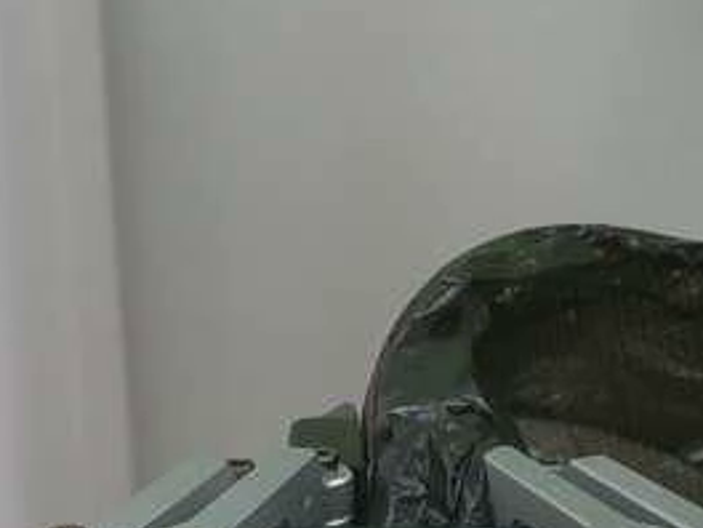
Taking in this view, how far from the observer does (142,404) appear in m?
1.042

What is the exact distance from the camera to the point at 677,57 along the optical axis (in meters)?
0.983

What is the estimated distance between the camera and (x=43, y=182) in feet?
1.814

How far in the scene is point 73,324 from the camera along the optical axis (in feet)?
1.988

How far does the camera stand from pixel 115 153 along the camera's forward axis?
3.261ft

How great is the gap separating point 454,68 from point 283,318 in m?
0.291

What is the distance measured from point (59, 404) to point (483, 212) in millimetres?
539

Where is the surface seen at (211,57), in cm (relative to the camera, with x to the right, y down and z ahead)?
(-13.3, -19.5, 97.8)

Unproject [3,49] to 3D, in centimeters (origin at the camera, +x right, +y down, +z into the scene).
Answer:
(-16.5, -10.2, 48.7)

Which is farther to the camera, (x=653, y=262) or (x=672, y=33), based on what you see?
(x=672, y=33)

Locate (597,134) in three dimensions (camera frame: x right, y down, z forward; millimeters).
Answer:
(232, -123, 997)

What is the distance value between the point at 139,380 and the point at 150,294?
85mm

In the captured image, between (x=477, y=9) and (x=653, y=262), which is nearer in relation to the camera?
(x=653, y=262)

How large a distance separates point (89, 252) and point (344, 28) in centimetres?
41.4

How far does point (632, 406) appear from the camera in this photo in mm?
310

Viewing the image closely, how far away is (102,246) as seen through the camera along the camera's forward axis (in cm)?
70.6

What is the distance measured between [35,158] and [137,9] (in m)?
0.471

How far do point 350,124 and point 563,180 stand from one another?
0.689ft

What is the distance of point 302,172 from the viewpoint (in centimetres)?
100.1

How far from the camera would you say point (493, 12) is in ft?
3.192
